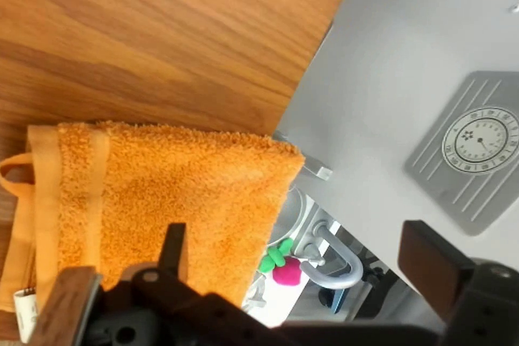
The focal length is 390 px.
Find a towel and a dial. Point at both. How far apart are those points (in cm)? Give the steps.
Towel: pixel (131, 178), depth ≈ 23.8 cm
Dial: pixel (483, 137), depth ≈ 33.2 cm
Offset in the image plane ≈ 27.7 cm
Depth offset = 33.2 - 23.8 = 9.4 cm
Straight-line distance = √(offset in the image plane² + depth offset²) = √(27.7² + 9.4²) = 29.3 cm
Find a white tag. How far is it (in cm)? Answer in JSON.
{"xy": [23, 297], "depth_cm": 27.4}
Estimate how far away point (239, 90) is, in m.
0.270
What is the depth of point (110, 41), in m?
0.225
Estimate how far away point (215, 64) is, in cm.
25.4
